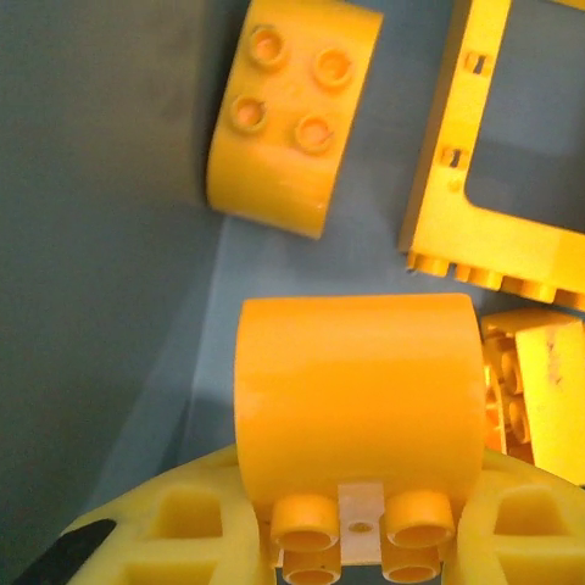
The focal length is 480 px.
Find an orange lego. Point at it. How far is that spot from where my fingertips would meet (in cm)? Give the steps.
Where the fingertips would meet: pixel (357, 473), depth ≈ 9.3 cm
Orange lego: pixel (302, 57), depth ≈ 11.3 cm
Forward = object depth - fingertip depth = 11.3 - 9.3 = 2.0 cm
Right of the fingertips ≈ -1.3 cm
Down from the fingertips ≈ -9.1 cm
Straight-line distance = √(forward² + right² + down²) = √(2.0² + (-1.3)² + (-9.1)²) = 9.4 cm
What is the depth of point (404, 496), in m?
0.067
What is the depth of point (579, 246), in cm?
12.8
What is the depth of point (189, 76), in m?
0.101
